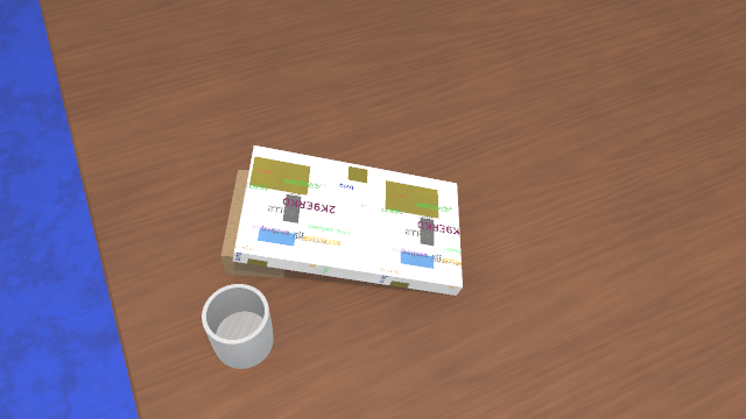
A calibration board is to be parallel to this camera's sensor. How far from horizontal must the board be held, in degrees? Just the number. 35
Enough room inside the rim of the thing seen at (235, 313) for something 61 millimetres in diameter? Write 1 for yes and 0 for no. 0
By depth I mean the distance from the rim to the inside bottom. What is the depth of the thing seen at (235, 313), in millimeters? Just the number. 29
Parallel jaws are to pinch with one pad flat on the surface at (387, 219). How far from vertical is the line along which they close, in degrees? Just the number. 12
